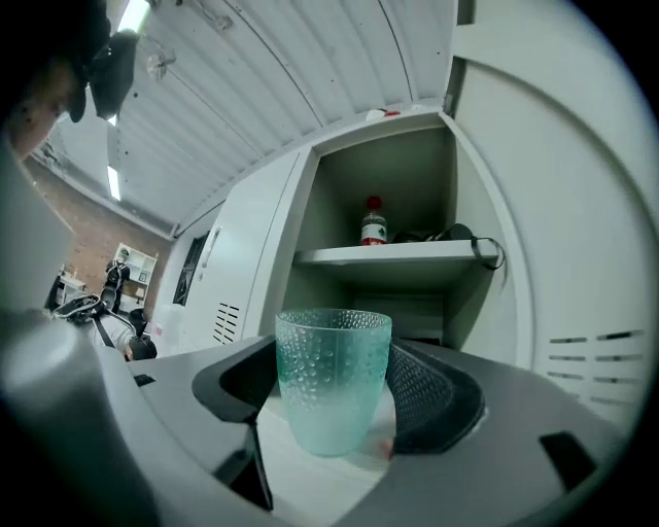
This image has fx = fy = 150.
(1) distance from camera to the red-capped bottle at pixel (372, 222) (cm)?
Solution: Maybe 36.4 cm.
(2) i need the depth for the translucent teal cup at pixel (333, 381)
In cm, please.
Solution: 6.3 cm, roughly.
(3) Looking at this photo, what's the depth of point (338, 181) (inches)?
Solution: About 14.1 in from the camera.
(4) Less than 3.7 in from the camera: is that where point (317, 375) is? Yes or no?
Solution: Yes.
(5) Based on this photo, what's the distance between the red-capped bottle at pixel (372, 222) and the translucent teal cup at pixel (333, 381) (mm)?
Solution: Somewhere around 352 mm.
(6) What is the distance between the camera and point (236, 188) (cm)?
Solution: It's 40.0 cm away.
